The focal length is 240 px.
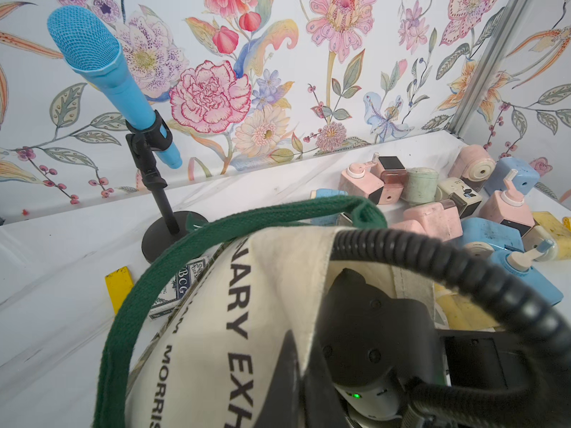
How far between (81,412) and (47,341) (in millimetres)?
108

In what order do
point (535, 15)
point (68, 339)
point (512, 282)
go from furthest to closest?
point (535, 15), point (68, 339), point (512, 282)

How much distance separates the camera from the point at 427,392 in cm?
9.7

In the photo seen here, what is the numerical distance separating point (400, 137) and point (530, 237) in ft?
1.38

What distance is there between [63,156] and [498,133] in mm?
1051

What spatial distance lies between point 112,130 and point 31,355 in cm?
33.8

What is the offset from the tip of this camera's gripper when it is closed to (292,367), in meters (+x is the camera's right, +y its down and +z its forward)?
(-0.005, -0.004, -0.021)

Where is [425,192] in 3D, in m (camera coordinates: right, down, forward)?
(0.265, -0.039, 0.433)

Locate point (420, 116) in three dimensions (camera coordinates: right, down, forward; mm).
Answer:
(409, -275, 687)

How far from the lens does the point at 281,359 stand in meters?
0.08

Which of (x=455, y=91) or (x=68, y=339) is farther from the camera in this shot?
(x=455, y=91)

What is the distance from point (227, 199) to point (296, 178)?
0.16 meters

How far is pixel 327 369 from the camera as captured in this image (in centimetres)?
7.4

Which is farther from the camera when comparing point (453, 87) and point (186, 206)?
point (453, 87)

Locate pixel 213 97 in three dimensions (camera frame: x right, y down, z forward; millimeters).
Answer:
(-138, -213, 475)

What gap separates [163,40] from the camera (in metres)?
0.40

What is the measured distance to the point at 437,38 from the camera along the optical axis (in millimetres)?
545

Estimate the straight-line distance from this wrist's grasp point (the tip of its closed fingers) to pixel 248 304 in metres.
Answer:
0.03

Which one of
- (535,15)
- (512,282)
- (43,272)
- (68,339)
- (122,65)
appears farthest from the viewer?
(535,15)

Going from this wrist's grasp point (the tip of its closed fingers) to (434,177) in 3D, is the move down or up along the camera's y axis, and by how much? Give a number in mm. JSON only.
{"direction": "up", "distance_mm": 114}

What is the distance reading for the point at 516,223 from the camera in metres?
0.38

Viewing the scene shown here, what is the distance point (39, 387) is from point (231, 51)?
51.6 cm

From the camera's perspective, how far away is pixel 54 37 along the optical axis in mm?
212

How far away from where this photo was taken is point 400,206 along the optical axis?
1.601 feet

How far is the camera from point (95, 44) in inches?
8.71

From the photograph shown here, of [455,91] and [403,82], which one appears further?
[455,91]

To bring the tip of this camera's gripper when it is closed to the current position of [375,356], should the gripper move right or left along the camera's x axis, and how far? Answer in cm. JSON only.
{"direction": "right", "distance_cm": 3.7}
